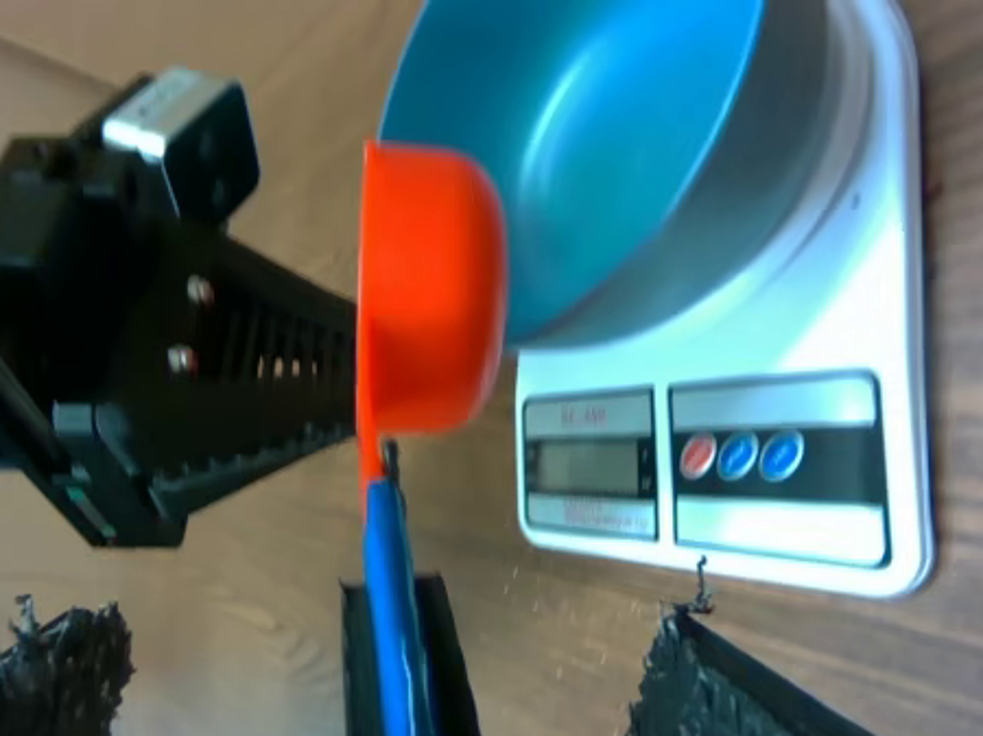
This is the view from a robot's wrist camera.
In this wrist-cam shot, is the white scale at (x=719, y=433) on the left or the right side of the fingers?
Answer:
From what I can see, right.
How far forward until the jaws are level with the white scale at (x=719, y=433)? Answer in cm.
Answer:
13.5 cm.
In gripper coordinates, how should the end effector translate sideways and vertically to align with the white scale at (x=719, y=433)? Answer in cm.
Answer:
Go 10.7 cm right and 3.9 cm down.
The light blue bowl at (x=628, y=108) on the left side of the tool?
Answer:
No.
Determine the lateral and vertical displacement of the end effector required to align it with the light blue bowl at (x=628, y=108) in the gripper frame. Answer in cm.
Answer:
Move 8.8 cm right and 5.7 cm up.
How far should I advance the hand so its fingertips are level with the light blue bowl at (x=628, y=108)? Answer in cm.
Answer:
Roughly 21.6 cm.
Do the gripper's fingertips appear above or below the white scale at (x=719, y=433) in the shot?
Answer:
In the shot, the gripper's fingertips are below the white scale at (x=719, y=433).
